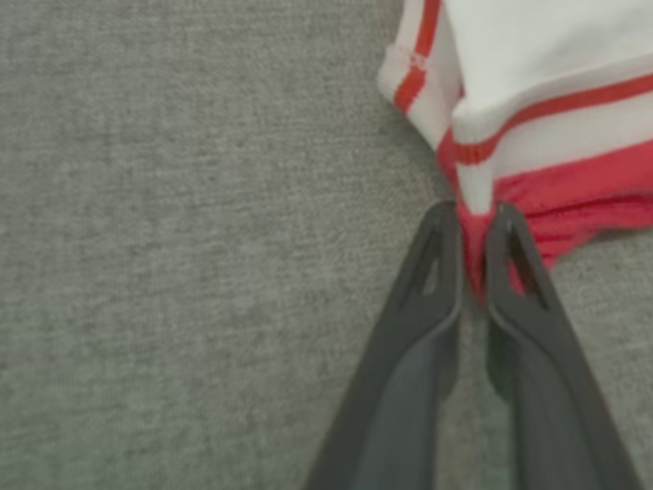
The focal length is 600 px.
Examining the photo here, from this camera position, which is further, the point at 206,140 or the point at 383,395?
the point at 206,140

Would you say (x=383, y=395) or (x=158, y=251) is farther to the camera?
(x=158, y=251)

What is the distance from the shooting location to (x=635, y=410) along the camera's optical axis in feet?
0.318

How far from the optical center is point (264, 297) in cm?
10.5

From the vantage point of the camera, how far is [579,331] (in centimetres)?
10.1

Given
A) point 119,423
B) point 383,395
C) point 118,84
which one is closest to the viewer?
point 383,395

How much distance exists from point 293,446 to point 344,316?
2.1 centimetres

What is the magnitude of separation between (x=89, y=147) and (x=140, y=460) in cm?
5.5

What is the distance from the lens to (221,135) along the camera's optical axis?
11.6 centimetres

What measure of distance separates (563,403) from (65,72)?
0.107 meters

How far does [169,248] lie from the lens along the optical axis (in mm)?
108

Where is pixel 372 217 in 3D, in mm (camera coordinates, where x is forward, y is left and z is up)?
(110, -8, 5)

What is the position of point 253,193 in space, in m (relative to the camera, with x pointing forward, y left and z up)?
(0.111, 0.013, 0.009)

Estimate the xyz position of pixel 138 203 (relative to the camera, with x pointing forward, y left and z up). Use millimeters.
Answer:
(111, 32, 8)

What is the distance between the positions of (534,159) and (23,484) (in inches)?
3.78

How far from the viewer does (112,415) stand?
0.098m

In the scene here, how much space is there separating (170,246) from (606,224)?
79mm

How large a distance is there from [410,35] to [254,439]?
0.079 meters

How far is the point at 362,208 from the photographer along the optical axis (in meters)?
0.110

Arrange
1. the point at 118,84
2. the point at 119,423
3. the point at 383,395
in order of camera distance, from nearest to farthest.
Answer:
the point at 383,395 → the point at 119,423 → the point at 118,84

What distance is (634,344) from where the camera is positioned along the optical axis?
0.330ft

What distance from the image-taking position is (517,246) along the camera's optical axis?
89 millimetres
